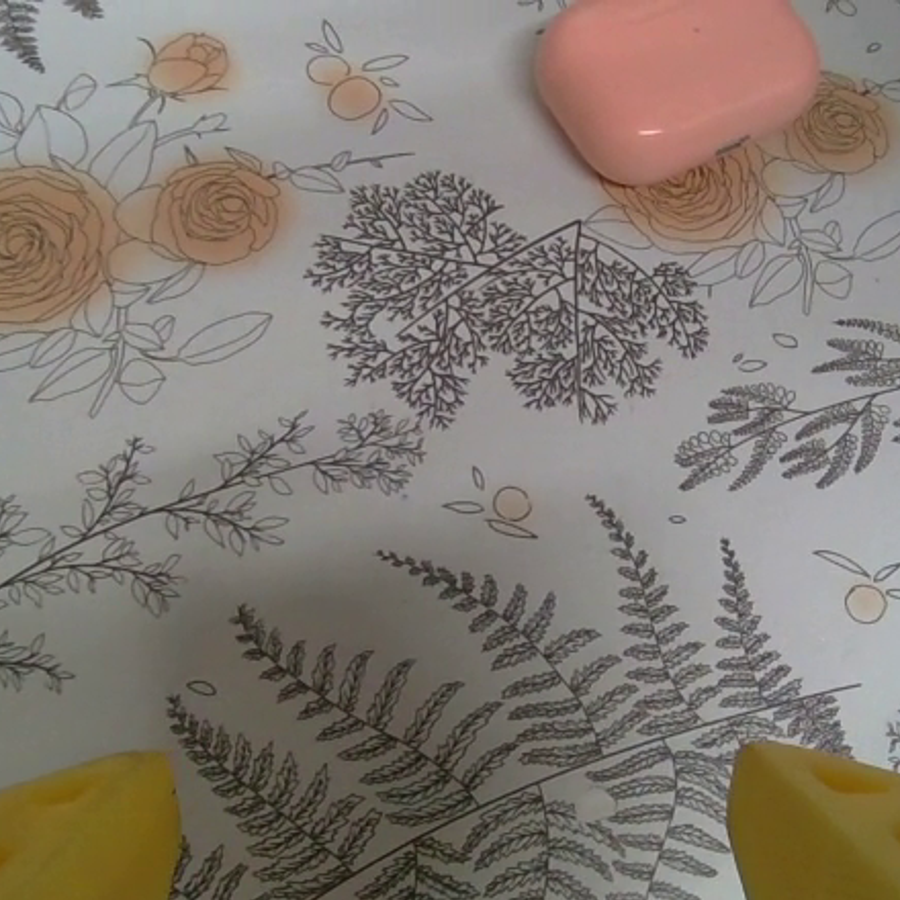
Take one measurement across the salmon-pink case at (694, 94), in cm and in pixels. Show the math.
Real size: about 6.1 cm
Endpoints: (541, 94), (815, 94)
Apparent size = 815 - 541 = 274 px
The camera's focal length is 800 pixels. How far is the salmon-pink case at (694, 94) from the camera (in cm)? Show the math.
Distance from the camera = focal length * real size / apparent size = 800 * 6.1 / 274 = 17.8 cm
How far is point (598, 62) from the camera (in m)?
0.166
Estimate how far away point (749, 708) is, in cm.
15.1
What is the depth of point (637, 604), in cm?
15.5
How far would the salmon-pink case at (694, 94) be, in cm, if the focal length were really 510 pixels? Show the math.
Distance from the camera = focal length * real size / apparent size = 510 * 6.1 / 274 = 11.4 cm
